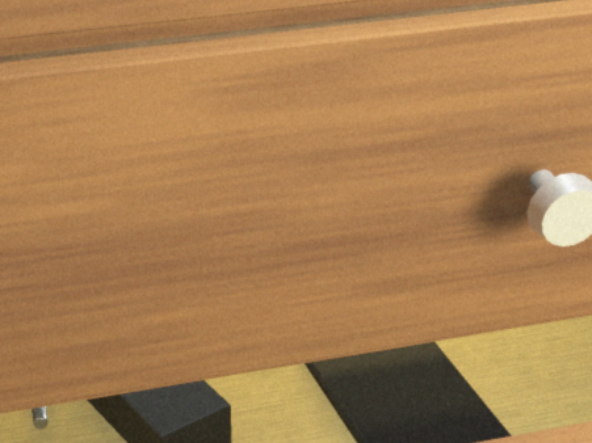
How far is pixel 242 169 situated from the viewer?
45.4 cm

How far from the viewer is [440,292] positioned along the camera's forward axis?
1.667 ft

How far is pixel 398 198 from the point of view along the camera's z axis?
0.479 m

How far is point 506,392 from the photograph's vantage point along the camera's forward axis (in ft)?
2.371

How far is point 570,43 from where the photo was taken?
46.3 centimetres

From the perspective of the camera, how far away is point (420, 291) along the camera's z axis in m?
0.505

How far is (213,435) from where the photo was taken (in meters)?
0.667

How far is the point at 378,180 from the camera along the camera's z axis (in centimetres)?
47.2

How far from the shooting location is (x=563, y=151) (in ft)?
1.600
